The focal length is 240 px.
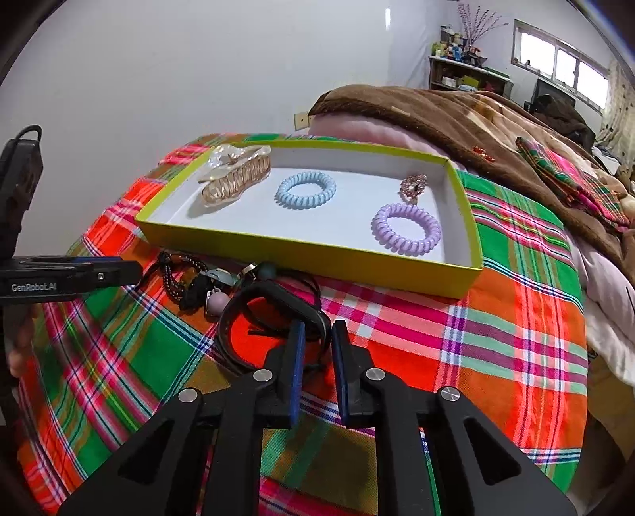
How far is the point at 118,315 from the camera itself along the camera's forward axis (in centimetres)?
15.2

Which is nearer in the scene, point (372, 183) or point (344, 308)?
point (344, 308)

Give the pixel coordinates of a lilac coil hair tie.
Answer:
(406, 227)

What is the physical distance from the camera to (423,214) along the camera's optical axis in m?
0.188

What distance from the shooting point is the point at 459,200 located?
6.90 inches

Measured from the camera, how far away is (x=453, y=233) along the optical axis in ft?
0.568

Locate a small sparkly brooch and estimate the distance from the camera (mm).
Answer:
(412, 186), 222 mm

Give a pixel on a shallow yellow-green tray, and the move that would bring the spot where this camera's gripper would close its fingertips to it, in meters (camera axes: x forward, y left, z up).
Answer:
(317,258), offset (0.019, 0.000, 0.041)

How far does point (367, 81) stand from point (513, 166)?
1.264m

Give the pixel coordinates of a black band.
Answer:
(274, 293)

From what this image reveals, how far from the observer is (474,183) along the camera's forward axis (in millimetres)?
232

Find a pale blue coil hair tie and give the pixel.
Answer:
(305, 189)

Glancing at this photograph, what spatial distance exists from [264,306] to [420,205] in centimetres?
16.2

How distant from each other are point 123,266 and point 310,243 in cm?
13.8

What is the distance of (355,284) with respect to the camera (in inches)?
6.30

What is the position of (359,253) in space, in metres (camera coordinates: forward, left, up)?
(0.134, -0.024, 0.007)

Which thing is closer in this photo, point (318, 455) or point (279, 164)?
point (318, 455)

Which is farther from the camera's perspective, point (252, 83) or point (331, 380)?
point (252, 83)

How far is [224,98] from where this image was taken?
776 mm

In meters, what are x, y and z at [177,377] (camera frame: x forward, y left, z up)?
(0.122, 0.085, -0.068)

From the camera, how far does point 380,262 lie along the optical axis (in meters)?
0.137

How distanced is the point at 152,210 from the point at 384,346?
233 mm
